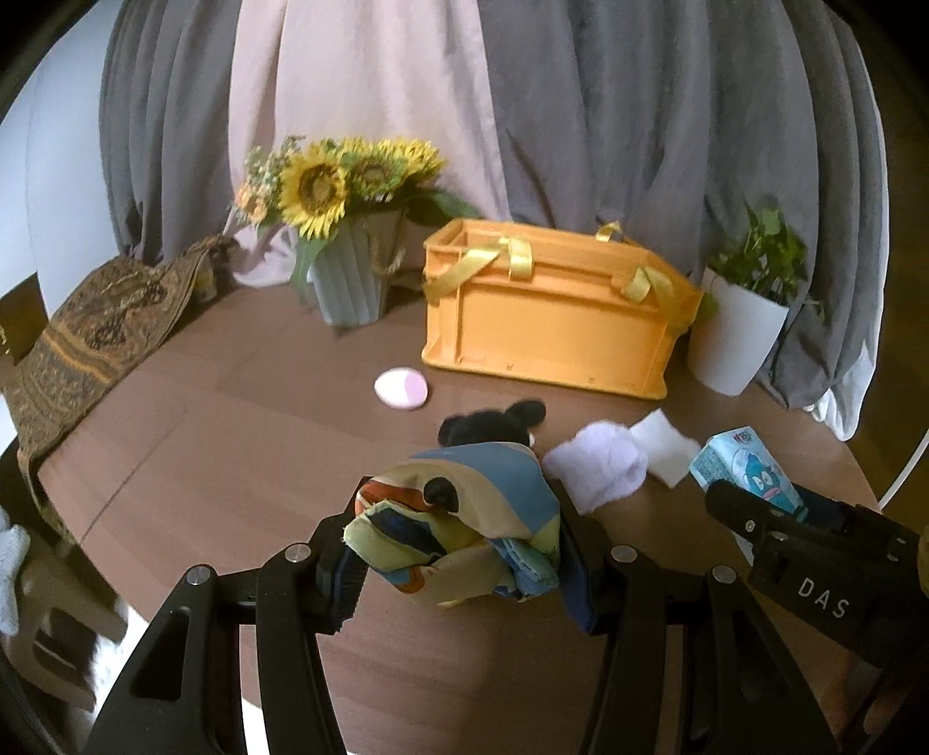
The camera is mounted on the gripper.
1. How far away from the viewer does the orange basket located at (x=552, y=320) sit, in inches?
Roughly 13.7 in from the viewpoint.
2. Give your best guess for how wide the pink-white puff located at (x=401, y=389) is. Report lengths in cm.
Something like 5.5 cm.
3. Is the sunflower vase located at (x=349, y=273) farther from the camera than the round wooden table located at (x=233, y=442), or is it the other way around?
The sunflower vase is further.
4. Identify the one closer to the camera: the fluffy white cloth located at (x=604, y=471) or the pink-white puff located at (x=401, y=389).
That would be the fluffy white cloth.
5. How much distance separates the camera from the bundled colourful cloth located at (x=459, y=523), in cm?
Depth: 8.2 cm.
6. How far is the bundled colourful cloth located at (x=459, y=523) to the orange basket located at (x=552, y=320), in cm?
Just about 30.0 cm.
